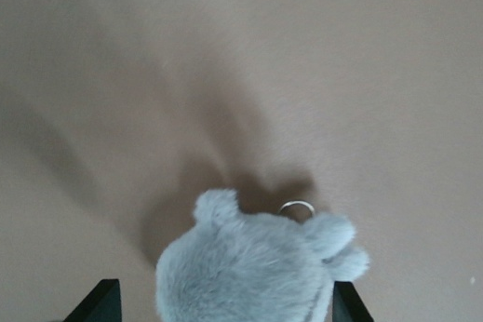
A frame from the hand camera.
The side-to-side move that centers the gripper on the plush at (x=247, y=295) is 0.9 cm right.
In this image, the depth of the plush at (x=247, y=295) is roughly 15.8 cm.
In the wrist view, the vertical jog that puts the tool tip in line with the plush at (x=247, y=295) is 0.6 cm up.
